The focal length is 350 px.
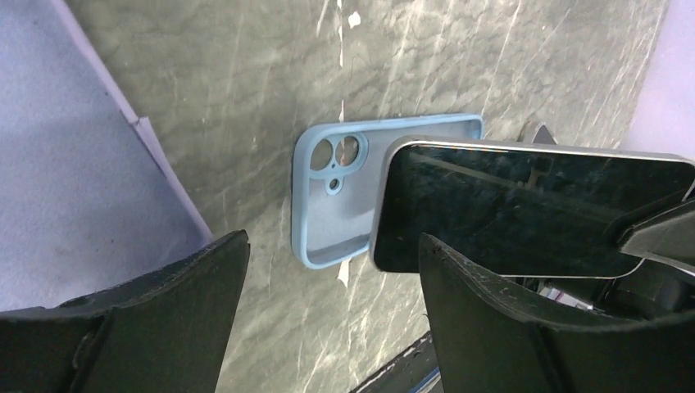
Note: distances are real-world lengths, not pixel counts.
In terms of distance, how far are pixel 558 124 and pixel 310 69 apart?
31.7 centimetres

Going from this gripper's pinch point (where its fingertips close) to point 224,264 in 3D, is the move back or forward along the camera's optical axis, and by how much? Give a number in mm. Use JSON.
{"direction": "back", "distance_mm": 28}

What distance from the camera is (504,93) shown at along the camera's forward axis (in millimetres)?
276

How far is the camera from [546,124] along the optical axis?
34.7cm

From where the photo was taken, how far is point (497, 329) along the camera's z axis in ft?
0.235

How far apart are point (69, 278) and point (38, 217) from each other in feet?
0.082

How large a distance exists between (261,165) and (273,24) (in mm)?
59

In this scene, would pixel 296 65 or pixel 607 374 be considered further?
pixel 296 65

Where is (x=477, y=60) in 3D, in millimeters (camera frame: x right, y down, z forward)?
(89, -94, 239)

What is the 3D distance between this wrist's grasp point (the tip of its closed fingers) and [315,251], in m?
0.047

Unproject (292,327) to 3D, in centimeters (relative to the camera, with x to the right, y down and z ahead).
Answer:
(-3.1, 7.5, 20.6)

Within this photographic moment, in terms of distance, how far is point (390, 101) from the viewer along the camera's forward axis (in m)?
0.198

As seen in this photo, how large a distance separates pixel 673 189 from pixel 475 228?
9.5 cm

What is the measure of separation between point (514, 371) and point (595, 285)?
18.34 inches

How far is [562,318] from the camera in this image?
6.5cm

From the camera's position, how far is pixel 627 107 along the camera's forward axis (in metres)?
0.521

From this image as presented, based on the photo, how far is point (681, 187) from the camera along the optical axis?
0.164m

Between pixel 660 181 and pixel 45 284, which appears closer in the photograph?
pixel 45 284

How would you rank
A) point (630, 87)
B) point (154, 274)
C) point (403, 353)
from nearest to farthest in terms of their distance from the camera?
point (154, 274)
point (403, 353)
point (630, 87)

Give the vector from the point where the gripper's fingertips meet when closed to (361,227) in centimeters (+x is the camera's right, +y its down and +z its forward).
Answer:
(1.5, 0.0, 6.4)

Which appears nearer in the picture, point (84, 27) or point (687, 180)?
point (84, 27)

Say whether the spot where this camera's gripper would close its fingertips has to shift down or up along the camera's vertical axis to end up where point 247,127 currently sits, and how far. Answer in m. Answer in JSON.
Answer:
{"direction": "up", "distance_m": 0.048}

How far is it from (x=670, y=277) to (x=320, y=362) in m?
0.413

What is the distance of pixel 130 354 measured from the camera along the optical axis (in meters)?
0.069

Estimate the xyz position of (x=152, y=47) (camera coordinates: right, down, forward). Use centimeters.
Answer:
(-6.5, -5.1, 11.8)

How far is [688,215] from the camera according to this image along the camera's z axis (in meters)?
0.163

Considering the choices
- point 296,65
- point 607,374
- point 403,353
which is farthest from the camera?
point 403,353
